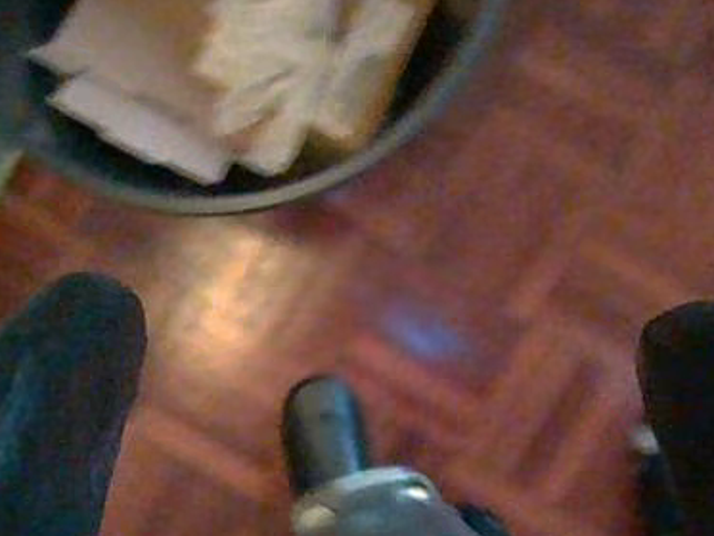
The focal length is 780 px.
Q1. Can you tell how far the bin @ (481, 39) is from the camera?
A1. About 0.350 m.

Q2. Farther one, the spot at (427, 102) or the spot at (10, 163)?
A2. The spot at (10, 163).

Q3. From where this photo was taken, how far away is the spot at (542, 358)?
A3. About 0.642 m.

